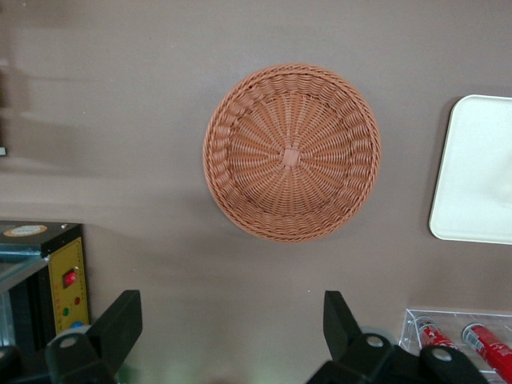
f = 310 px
Q1. Would the jaws have to travel up or down in the wrist-cam image to be aimed directly at the reddish-brown wicker basket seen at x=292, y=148?
A1. up

Q2. Would a 10 inches advance of the TCP along its approach vector fall short of the reddish-brown wicker basket?
A2. yes

Q3. Figure out whether the reddish-brown wicker basket lies left or right of the hand.
A3. right

